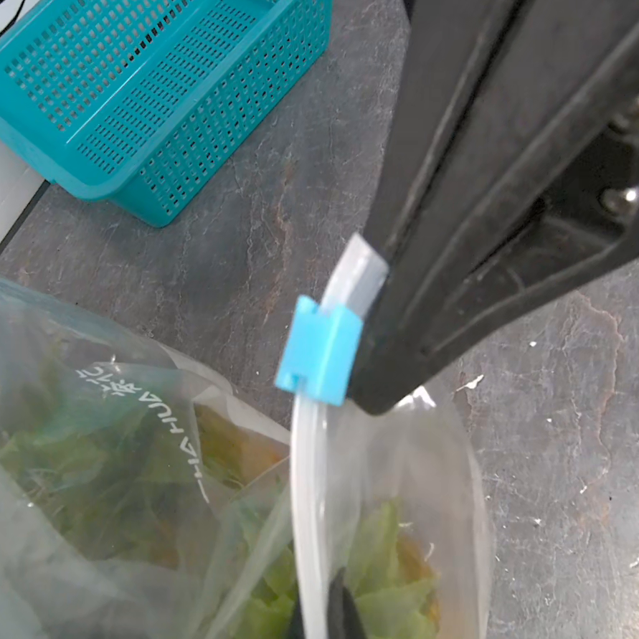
Prompt: Toward the teal basket at (133,79): does the blue slider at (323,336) go closer to the camera or farther from the camera?
Response: farther

Prompt: To bring the blue slider to the teal basket at (133,79), should the robot move it toward the left or the right side of the image?
Response: left

Prompt: To drag the blue slider across to the teal basket at (133,79), does it go up or down in the image?
Response: up

Prompt: Based on the image, is the blue slider less than 22 mm across?
Response: yes

